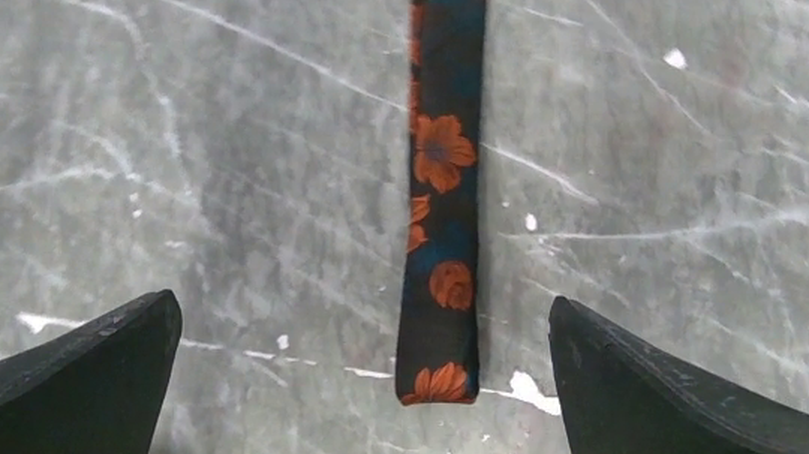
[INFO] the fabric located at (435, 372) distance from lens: 11 inches
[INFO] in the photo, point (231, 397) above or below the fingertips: below
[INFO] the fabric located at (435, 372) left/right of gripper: right
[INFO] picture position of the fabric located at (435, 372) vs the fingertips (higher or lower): lower
